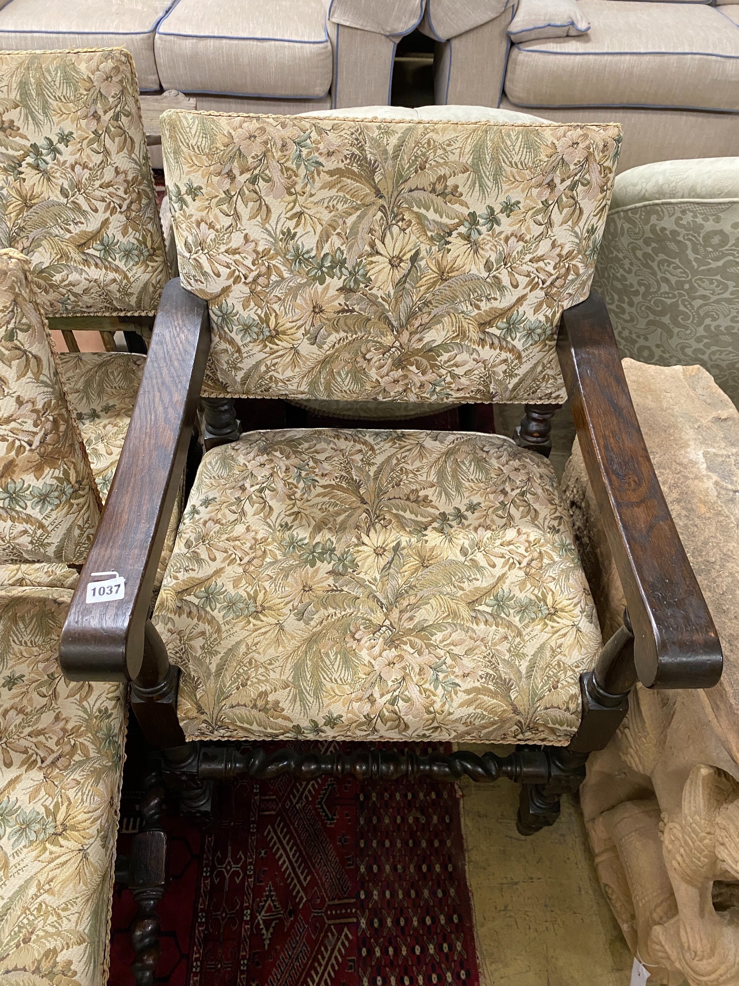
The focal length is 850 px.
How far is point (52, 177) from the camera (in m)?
1.111
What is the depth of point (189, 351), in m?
0.994
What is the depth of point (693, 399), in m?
1.161
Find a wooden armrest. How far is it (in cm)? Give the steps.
Location: (634, 511)
Opposite edges: (575, 307), (690, 685)
Apparent size = √((690 - 575)² + (685 - 307)²) = 395 px
Physical size ≈ 40.4 cm
Distance = focal length × physical size / apparent size = 850 × 40.4 / 395 = 86.9 cm
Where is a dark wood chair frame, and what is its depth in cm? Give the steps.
Location: (618, 491)
Opposite edges: (86, 565), (696, 585)
Apparent size = √((696 - 86)² + (585 - 565)²) = 610 px
Physical size ≈ 66.0 cm
Distance = focal length × physical size / apparent size = 850 × 66.0 / 610 = 92.0 cm
